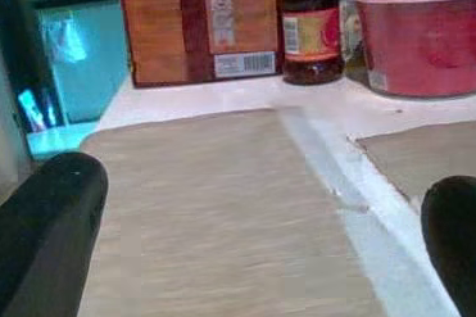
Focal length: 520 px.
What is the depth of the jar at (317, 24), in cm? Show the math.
Physical size ≈ 5.3 cm
Edges: (282, 26), (339, 24)
Size in pixels = √((339 - 282)² + (26 - 24)²) = 57 px
Distance = focal length · physical size / size in pixels = 520 · 5.3 / 57 = 48.4 cm
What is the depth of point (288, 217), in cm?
27.4
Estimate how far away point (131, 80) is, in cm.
56.6
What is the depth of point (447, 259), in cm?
9.5
